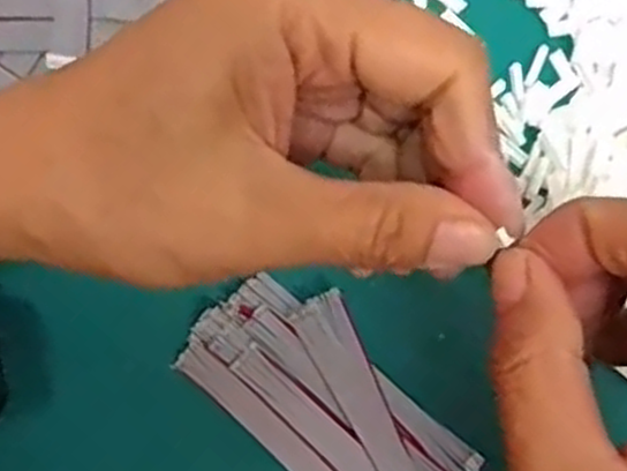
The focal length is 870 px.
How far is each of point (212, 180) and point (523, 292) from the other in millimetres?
69

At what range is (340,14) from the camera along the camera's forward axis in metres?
0.178

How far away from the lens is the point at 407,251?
0.625ft

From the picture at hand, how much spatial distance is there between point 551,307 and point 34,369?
0.166 metres

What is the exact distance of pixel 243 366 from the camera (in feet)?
0.843

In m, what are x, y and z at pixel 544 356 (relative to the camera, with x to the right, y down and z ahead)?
(0.047, 0.025, 0.177)

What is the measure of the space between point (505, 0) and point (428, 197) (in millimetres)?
139

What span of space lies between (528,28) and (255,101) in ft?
0.494

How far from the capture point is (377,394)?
0.253 m

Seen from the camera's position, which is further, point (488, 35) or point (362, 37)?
point (488, 35)

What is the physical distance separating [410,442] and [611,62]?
0.139 meters

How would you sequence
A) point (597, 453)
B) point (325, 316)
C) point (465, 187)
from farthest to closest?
point (325, 316), point (465, 187), point (597, 453)

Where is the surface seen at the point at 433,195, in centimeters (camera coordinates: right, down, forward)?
(2.6, -0.8, 18.9)

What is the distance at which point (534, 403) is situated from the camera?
17.5 cm

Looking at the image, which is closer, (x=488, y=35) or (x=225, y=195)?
(x=225, y=195)

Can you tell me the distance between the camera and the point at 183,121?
0.577 ft

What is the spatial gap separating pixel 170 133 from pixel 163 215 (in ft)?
0.054

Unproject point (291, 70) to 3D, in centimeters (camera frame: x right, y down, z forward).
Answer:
(-0.5, -3.3, 18.1)

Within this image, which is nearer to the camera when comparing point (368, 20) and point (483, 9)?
point (368, 20)

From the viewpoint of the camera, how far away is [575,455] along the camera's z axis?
170 millimetres

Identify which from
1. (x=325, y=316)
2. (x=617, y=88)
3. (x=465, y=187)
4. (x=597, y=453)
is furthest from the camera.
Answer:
(x=617, y=88)

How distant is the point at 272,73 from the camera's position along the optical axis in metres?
0.180

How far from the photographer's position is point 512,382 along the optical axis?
178 millimetres
